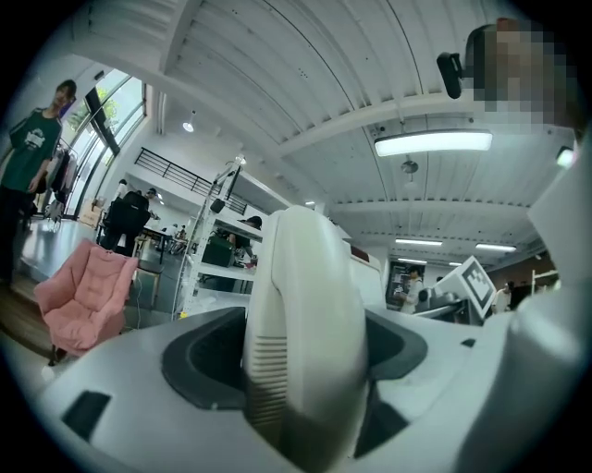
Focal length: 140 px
The point at x=338, y=166 is farther from the camera than the point at x=344, y=142 by 1.6 feet.
The point at x=214, y=136 is farther from the camera than the point at x=388, y=139 by 13.7 feet.
The point at x=195, y=134 is farther from the camera than the point at x=297, y=167 by 7.7 feet.
The camera sees the point at x=402, y=249 at a depth of 16.1 feet.
